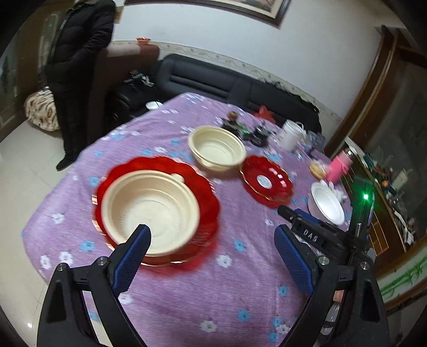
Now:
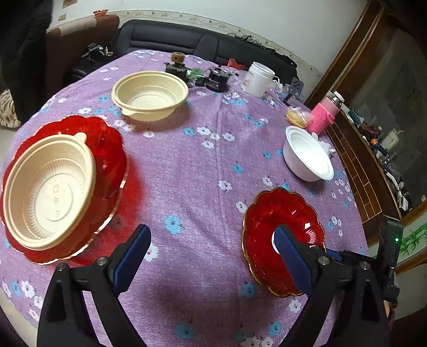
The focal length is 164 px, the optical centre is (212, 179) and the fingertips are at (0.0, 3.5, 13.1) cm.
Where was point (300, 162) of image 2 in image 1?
[320, 212]
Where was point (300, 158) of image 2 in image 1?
[320, 209]
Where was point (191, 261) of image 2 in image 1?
[250, 269]
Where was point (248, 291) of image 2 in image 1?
[282, 291]
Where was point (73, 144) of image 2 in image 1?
[173, 184]
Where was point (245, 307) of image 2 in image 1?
[280, 302]
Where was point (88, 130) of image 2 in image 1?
[182, 173]
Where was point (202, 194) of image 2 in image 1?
[256, 227]
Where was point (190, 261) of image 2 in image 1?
[249, 269]
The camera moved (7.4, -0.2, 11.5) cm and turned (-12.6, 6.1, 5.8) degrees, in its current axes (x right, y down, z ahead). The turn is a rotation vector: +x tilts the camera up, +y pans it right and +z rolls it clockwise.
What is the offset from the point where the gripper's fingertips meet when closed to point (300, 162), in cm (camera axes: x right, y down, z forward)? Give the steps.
Match in image 1: (320, 212)
Lens distortion: too large to triangulate
Depth by eye ≈ 27.6 cm
Right of the camera ≈ 16.5 cm
Down from the camera ≈ -3.3 cm
From the fingertips = (right, down, depth) - fingertips = (16.5, -3.3, 27.6) - (0.0, 3.5, 13.1) = (16.5, -6.8, 14.5) cm
Would the fingertips close on that exact spot? no
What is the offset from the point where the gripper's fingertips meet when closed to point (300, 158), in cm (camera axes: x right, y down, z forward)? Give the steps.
Match in image 1: (320, 209)
Lens distortion: too large to triangulate
Depth by eye ≈ 27.1 cm
Right of the camera ≈ 16.3 cm
Down from the camera ≈ -3.8 cm
From the fingertips = (right, down, depth) - fingertips = (16.3, -3.8, 27.1) - (0.0, 3.5, 13.1) = (16.3, -7.3, 14.0) cm
Would the fingertips close on that exact spot? no
